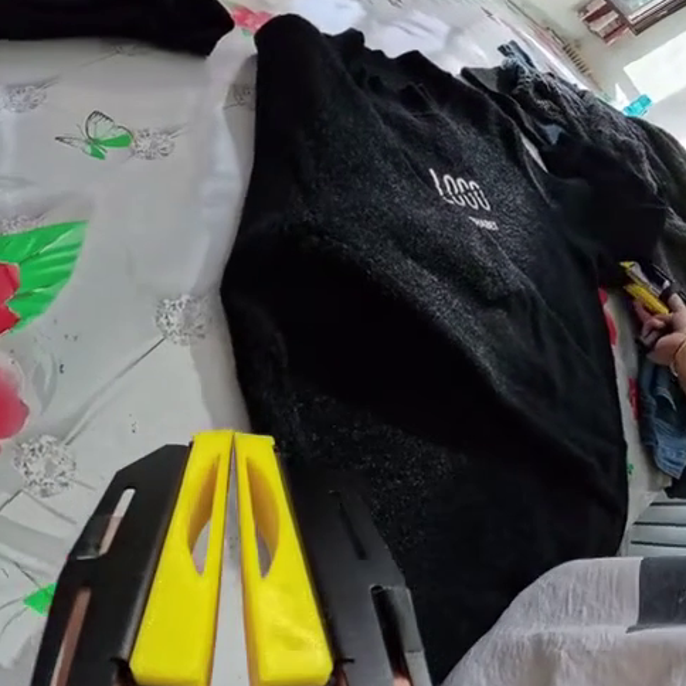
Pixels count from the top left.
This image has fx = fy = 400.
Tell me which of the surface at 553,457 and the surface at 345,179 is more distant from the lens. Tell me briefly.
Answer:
I'd go with the surface at 553,457.
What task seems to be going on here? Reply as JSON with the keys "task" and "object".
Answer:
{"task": "handling or folding clothes", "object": "black garment"}
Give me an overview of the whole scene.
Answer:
A black garment with white lettering on it is spread over a white cloth printed with flowers, leaves and a butterfly. A yellow and black gripper reaches in from the bottom, and a hand at the right holds another yellow and black tool. More dark clothing and some denim lie around the garment.
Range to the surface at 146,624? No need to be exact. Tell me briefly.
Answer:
About 52 mm.
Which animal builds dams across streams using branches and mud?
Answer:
The beaver
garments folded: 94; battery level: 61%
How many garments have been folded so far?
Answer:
So far, 94 garments have been folded.
